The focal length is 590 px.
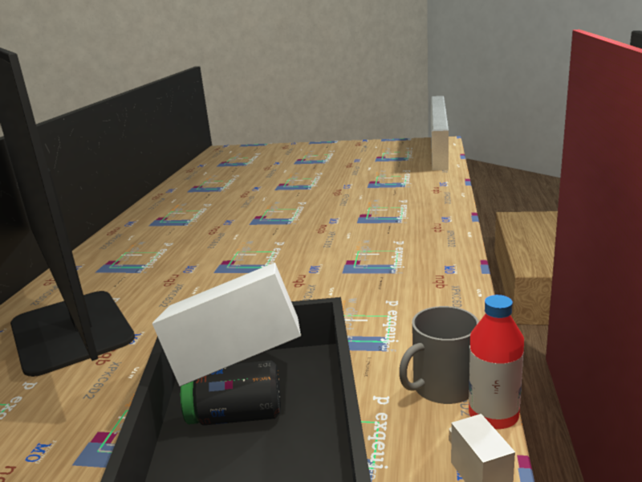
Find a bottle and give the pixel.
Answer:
(496, 365)

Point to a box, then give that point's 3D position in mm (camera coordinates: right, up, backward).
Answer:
(227, 324), at (-109, -98, -688)

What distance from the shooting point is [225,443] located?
71.3 cm

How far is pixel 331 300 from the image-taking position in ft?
2.863

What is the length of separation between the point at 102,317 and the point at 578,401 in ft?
4.797

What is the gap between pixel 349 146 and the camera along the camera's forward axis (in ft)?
6.617

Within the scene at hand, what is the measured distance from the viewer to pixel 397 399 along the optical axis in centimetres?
76.8

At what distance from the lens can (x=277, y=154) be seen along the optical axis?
78.48 inches

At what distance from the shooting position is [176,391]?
816mm

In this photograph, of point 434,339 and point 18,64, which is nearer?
point 18,64

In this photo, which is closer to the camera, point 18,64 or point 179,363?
point 18,64

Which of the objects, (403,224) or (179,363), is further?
(403,224)

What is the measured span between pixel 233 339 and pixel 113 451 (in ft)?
0.560

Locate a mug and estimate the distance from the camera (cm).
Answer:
[439, 356], 72.7 cm

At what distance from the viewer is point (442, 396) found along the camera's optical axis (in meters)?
0.749

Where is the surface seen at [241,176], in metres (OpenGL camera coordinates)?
(-0.241, 0.195, -1.786)

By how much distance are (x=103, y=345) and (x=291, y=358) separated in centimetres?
30.7

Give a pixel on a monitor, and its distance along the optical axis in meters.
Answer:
[51, 324], 1.007 meters

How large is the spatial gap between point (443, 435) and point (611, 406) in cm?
99.7

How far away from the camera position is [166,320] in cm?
68.2

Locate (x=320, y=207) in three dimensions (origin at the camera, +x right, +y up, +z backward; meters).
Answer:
(-0.001, 0.083, -1.472)
